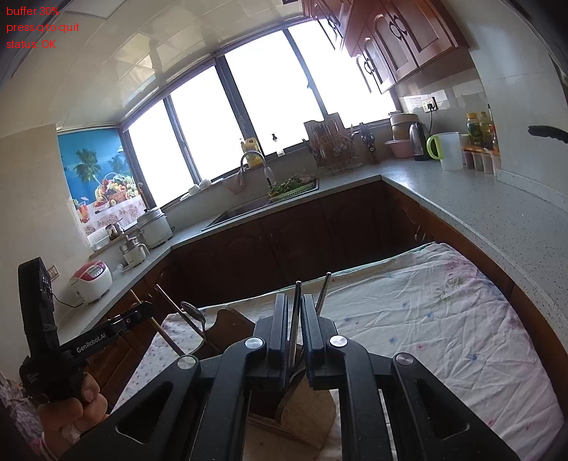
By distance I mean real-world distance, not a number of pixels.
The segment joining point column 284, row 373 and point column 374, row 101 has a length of 1.97 meters.
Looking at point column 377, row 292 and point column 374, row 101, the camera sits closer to point column 377, row 292.
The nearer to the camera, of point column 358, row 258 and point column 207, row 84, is point column 358, row 258.
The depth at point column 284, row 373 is 0.07 meters.
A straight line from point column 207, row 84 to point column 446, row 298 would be 2.27 meters long.
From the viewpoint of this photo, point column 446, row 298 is 0.29 meters away.
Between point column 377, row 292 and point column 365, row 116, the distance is 1.66 meters.
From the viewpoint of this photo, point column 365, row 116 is 1.50 meters away.
